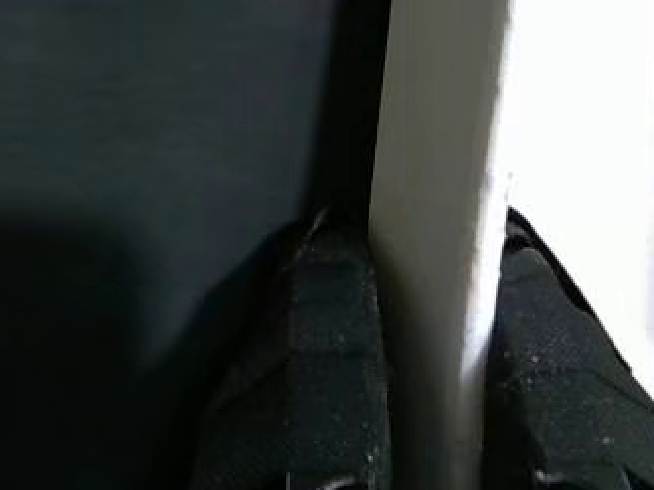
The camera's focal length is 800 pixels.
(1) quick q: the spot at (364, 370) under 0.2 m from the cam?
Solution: yes
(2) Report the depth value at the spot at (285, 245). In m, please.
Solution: about 0.089 m
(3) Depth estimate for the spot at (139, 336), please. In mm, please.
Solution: about 91 mm
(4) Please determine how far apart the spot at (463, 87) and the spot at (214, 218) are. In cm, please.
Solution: about 3.5 cm
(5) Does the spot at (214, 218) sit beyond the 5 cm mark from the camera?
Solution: yes
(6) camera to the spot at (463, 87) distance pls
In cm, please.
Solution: about 7.4 cm
